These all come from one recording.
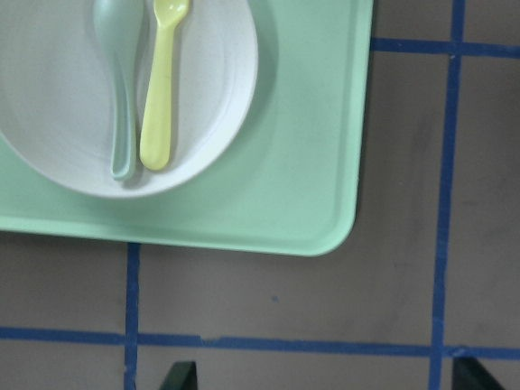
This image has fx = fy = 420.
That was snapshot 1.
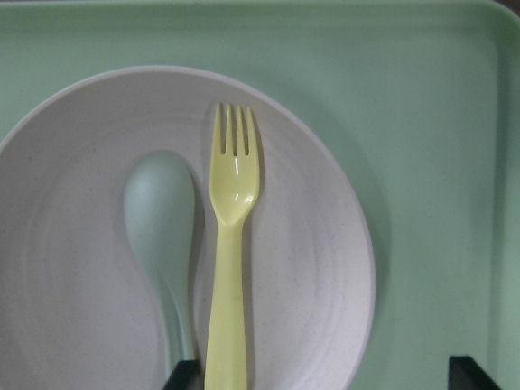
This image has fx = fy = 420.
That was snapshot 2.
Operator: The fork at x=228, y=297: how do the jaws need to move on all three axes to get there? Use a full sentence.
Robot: From the current fingertip position, the fork at x=228, y=297 is reached by moving 4.4 cm left, 1.2 cm up and 5.3 cm forward.
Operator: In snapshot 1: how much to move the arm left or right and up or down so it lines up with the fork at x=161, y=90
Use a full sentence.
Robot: The alignment correction needed for the fork at x=161, y=90 in the gripper's own frame is 10.9 cm left and 13.5 cm up.
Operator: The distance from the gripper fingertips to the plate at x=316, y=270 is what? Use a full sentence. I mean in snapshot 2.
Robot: The plate at x=316, y=270 lies roughly 6.5 cm from the fingertips.
